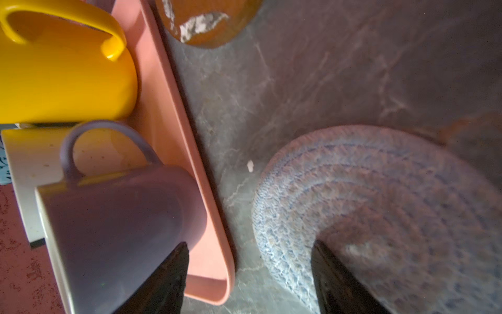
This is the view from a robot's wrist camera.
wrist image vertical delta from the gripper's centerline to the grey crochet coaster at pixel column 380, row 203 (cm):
up by 3.3
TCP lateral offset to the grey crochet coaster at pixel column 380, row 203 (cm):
right by 6.0
